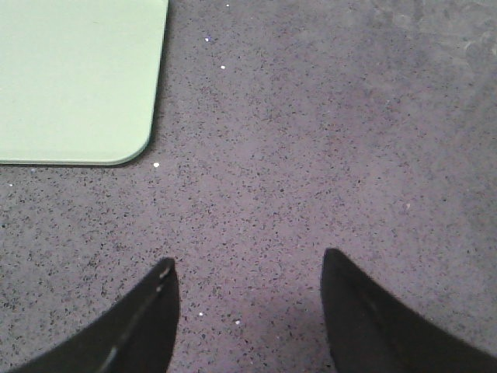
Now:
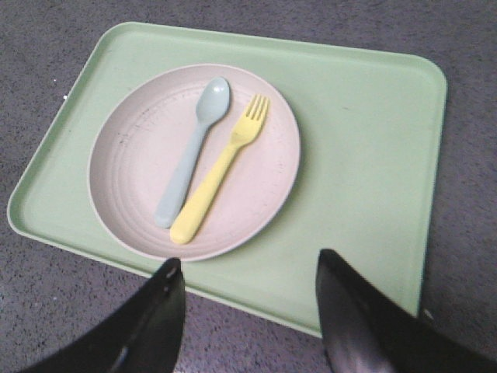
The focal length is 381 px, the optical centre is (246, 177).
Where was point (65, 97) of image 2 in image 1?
out of view
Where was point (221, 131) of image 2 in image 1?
out of view
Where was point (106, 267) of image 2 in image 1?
out of view
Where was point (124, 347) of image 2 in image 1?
on the gripper
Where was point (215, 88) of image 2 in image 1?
out of view
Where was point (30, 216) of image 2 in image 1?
out of view
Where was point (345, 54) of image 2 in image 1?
out of view
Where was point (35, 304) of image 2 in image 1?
out of view
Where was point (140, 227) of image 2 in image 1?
out of view
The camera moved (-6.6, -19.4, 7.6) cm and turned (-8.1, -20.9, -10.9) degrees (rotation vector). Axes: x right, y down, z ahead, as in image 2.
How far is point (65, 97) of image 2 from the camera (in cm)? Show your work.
Match in image 1: out of view, so can't triangulate
Estimated depth ≈ 43.8 cm
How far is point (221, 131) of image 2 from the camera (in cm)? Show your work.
Match in image 1: out of view, so can't triangulate
Estimated depth ≈ 38.0 cm
